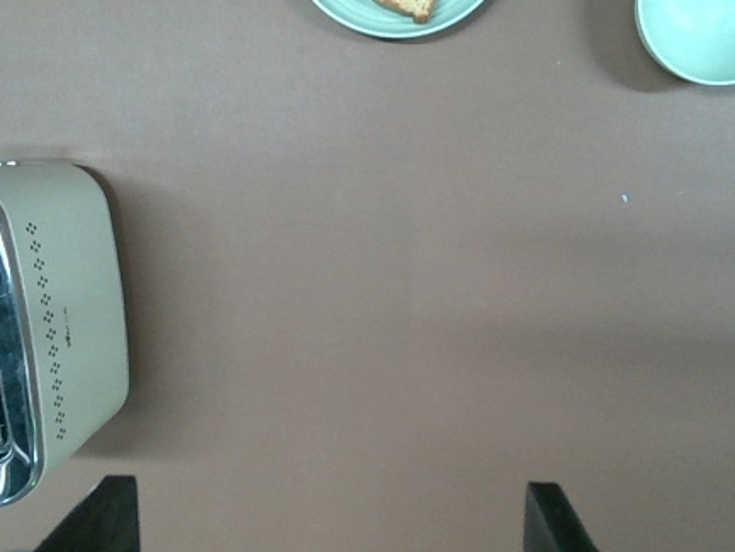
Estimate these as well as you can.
distance camera pixel (661, 238)
In centimeters, please. Round it. Just the number.
Answer:
59
What is the depth value of pixel (85, 21) in centimeters? Round it. Just the number.
Answer:
58
What is the distance between the camera and pixel (701, 141) in centimeters? Round it. Just the number.
Answer:
57
If I drew a straight line from pixel (85, 21) to pixel (189, 498), how long would it be in centimeters? Round it. Just the number.
Answer:
47
